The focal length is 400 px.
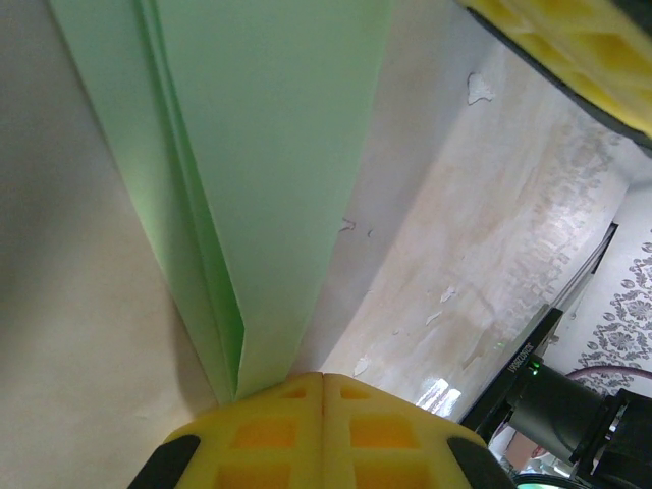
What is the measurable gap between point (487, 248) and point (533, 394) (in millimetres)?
235

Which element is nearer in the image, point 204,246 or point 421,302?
point 204,246

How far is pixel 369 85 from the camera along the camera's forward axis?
0.065 m

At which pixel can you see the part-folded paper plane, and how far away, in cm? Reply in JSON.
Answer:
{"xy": [265, 154], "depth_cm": 5.6}

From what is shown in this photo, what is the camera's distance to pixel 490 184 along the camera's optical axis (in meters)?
0.128

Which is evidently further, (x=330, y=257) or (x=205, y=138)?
(x=330, y=257)

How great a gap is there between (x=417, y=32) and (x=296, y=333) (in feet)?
0.198

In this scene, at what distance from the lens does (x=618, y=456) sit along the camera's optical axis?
276 millimetres

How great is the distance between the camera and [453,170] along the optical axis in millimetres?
105

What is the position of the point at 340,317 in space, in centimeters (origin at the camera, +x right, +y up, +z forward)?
(0.5, -1.6, 9.4)

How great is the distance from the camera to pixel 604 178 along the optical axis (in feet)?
0.952

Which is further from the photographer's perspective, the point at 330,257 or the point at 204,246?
the point at 330,257

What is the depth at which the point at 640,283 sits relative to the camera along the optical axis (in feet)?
1.735

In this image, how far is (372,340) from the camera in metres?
0.113

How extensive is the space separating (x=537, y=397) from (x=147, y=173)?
0.363 metres

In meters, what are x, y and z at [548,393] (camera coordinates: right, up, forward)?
(0.185, -0.118, 0.320)

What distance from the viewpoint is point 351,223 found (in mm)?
81

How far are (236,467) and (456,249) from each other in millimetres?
96
